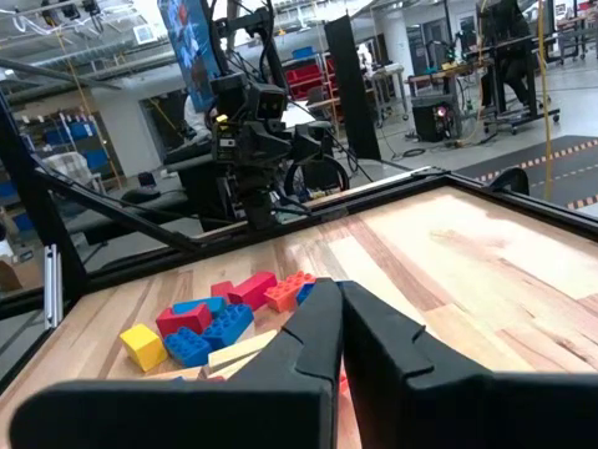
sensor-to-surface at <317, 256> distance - 633 mm.
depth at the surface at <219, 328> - 453 mm.
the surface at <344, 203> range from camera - 800 mm.
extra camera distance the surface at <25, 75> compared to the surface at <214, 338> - 4067 mm.
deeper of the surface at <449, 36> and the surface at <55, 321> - The surface at <449, 36>.
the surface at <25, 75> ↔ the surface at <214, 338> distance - 5320 mm.
